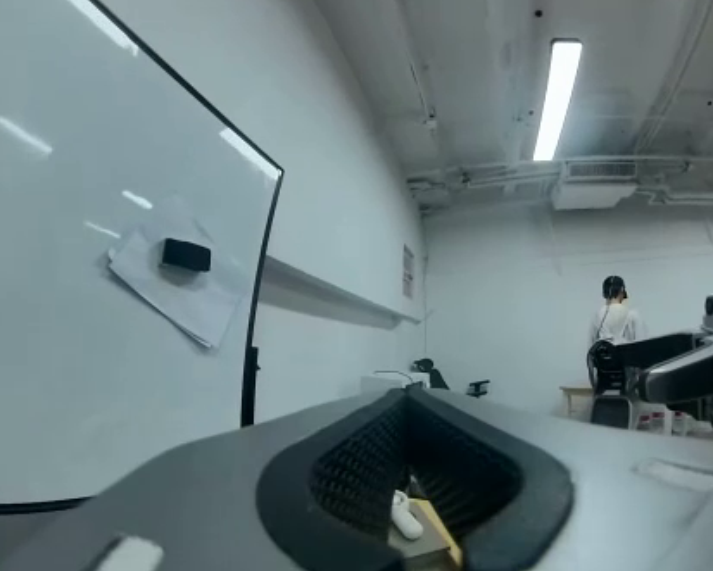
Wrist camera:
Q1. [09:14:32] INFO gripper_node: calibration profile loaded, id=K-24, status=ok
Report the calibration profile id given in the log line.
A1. K-24

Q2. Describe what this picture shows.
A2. A wide-angle view of a white-walled room with a whiteboard on the left, a person in the background at right, and a grey and black device in the foreground.

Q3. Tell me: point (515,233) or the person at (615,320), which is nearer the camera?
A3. the person at (615,320)

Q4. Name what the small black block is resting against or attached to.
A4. papers on the whiteboard

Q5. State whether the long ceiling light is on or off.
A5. The ceiling light is on.

